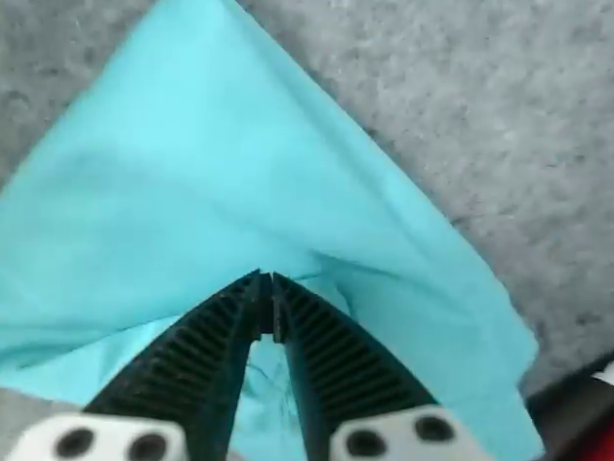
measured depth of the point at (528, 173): 15 centimeters
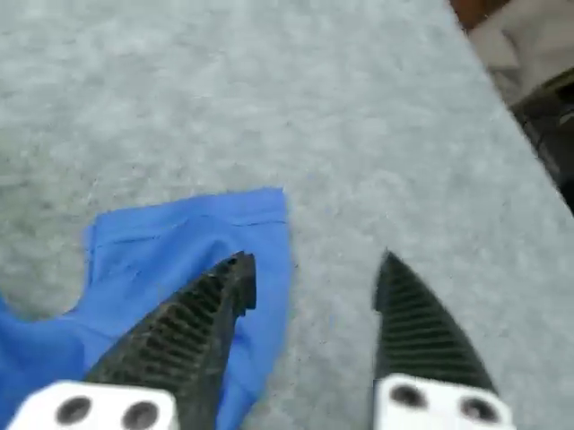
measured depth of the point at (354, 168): 24 centimeters
